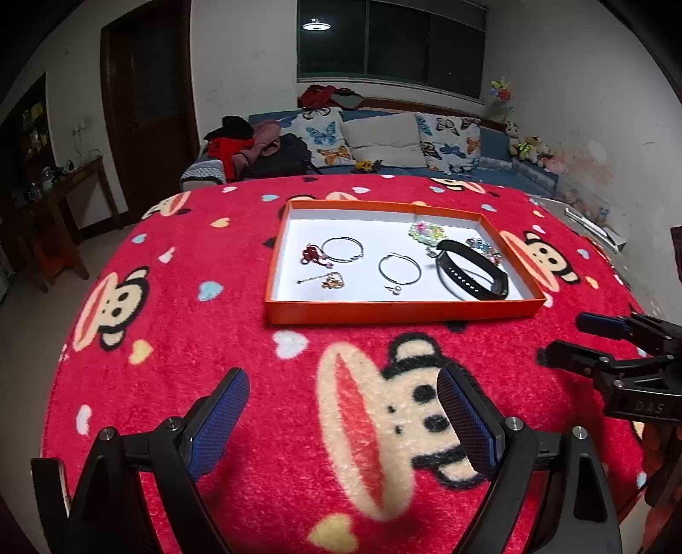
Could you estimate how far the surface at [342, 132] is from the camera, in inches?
60.7 in
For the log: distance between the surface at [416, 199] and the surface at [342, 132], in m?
1.459 m
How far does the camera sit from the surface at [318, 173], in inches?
54.1 in
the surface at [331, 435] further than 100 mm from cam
yes
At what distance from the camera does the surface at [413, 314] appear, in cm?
22.8 cm
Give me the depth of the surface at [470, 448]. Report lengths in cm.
6.7 cm
